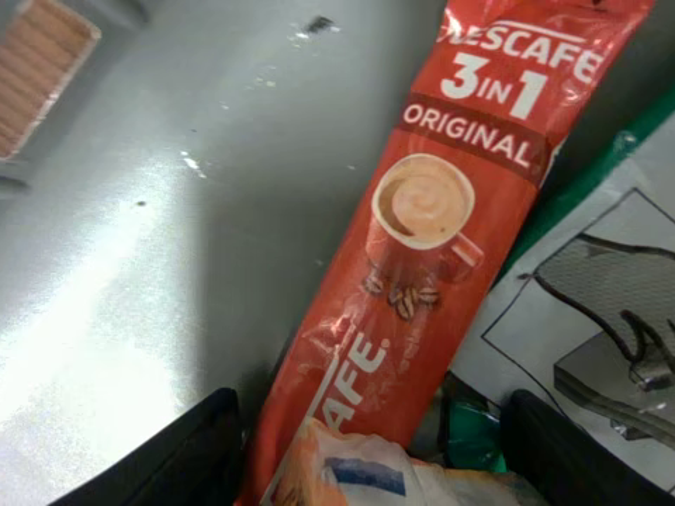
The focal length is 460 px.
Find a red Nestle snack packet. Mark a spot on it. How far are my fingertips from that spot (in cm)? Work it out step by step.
Where the fingertips would meet: pixel (363, 415), depth ≈ 9.5 cm
Red Nestle snack packet: pixel (523, 55), depth ≈ 7.6 cm
Ahead = object depth − fingertip depth = 7.6 − 9.5 = -1.9 cm
Right of the fingertips ≈ 2.7 cm
Down from the fingertips ≈ -6.7 cm
Distance = √(ahead² + right² + down²) = √((-1.9)² + 2.7² + (-6.7)²) = 7.5 cm
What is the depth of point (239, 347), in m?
0.098
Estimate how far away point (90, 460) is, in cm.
10.1
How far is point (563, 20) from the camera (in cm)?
7.5
